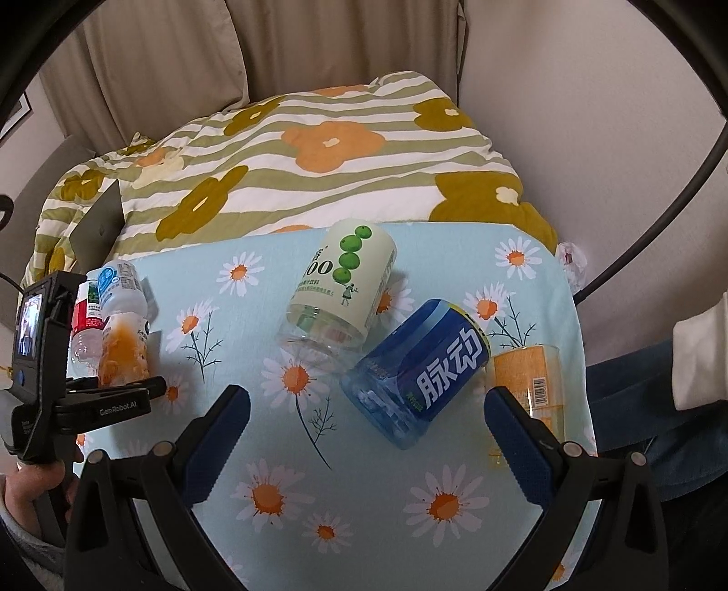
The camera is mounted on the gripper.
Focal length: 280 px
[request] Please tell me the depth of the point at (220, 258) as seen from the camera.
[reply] ~284 millimetres
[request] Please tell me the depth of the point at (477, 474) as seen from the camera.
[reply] ~174 millimetres
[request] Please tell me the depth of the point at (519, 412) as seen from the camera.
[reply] ~85 millimetres
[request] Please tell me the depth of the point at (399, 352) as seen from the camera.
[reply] ~164 millimetres
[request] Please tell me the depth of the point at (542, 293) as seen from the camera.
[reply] ~230 millimetres
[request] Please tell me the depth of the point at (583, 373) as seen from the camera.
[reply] ~159 millimetres
